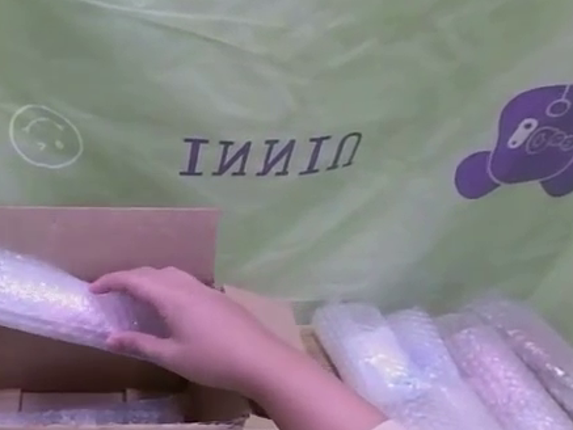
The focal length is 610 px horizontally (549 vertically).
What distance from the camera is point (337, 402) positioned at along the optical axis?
0.40m

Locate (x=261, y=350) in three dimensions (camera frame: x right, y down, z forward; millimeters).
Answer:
(-15, 99, 408)

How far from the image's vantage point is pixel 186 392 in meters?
0.62

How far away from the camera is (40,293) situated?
0.43 m

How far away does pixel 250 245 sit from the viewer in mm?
692

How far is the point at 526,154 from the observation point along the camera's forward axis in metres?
0.74

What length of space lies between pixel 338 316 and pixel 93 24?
0.46m

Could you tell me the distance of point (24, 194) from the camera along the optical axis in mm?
581

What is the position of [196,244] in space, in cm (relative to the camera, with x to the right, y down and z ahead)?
(-7.6, 2.8, 53.7)

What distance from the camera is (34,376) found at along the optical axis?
0.58 m

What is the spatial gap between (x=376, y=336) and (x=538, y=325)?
199 mm

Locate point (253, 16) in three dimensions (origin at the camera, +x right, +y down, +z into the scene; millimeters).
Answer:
(-30, -168, 524)

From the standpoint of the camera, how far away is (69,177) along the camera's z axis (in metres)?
0.59

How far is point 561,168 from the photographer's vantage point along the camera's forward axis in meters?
0.76
